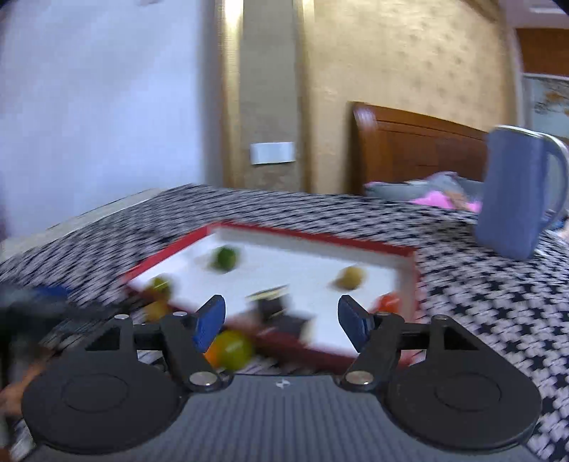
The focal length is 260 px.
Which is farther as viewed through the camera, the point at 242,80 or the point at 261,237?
the point at 242,80

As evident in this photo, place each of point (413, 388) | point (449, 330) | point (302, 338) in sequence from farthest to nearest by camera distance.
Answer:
point (302, 338), point (449, 330), point (413, 388)

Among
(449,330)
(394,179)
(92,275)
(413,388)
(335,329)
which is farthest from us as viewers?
(394,179)

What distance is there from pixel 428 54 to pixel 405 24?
0.834 ft

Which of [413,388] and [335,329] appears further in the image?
[335,329]

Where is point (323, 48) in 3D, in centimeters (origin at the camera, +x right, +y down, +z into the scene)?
(20.5, -91.6, 105.4)

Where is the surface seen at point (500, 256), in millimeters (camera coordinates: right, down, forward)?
(379, 35, 344)

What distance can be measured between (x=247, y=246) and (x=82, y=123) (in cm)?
101.0

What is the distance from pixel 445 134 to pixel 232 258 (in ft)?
5.384

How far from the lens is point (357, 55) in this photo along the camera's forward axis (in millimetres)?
1117

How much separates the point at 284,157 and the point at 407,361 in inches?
41.91

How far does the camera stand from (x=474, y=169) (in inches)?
59.23

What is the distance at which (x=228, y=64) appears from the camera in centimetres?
90.3

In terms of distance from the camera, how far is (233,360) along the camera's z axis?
189mm

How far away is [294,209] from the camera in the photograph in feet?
1.995

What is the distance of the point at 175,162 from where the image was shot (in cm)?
105.6

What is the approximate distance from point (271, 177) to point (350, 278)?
912 mm

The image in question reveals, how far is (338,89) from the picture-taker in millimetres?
1147

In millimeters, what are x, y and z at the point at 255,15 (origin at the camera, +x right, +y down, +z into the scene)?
(-115, -978, 869)

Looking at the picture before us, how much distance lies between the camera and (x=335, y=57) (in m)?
1.088

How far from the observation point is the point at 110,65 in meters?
0.777

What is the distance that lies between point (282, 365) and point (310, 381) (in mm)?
166

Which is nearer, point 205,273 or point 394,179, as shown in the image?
point 205,273
